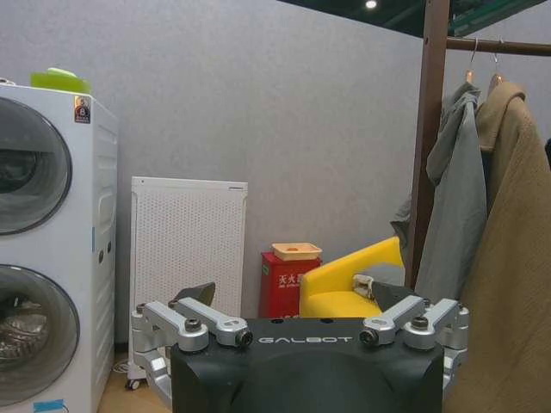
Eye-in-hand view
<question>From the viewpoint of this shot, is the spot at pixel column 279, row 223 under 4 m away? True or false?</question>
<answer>true</answer>
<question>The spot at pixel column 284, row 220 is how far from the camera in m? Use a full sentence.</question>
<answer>The camera is separated from the spot at pixel column 284, row 220 by 2.29 m.</answer>
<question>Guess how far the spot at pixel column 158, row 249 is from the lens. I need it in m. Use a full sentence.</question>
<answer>In this image, the depth of the spot at pixel column 158, row 249 is roughly 1.67 m.</answer>
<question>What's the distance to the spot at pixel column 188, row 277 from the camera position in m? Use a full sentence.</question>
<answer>From the viewpoint of this photo, the spot at pixel column 188, row 277 is 1.73 m away.</answer>
